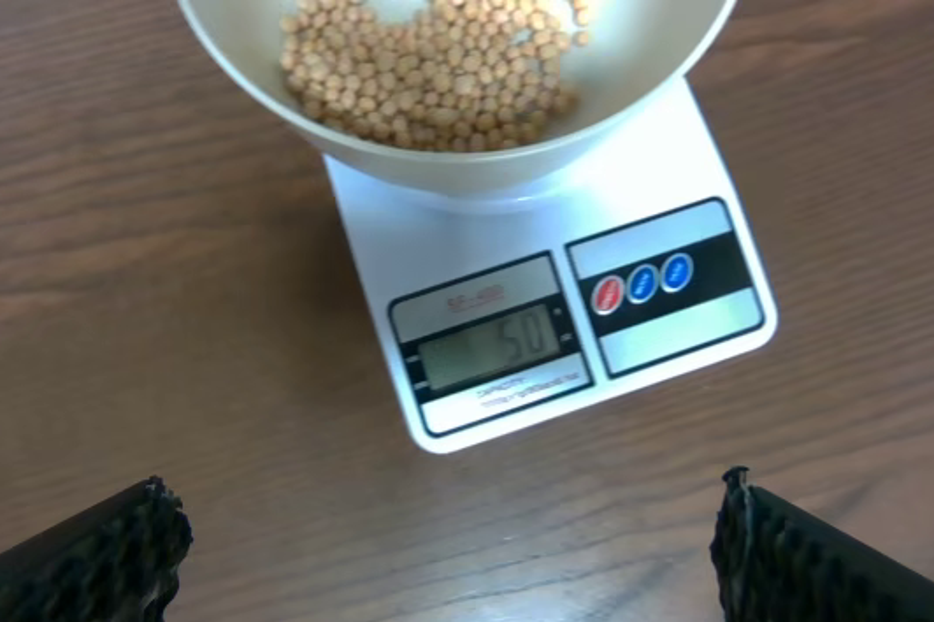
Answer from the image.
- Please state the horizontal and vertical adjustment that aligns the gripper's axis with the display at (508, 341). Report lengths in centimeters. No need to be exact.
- Move 2 cm right and 3 cm down.
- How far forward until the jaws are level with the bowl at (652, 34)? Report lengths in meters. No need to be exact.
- Roughly 0.16 m.
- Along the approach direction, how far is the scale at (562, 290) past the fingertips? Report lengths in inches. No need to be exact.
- 5 in forward.
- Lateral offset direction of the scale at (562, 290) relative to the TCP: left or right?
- The answer is right.
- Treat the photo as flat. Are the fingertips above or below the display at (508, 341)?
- In the photo, the fingertips are below the display at (508, 341).
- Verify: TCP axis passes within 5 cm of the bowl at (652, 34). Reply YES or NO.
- NO.
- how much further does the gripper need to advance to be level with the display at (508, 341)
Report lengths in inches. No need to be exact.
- It's 5 in.
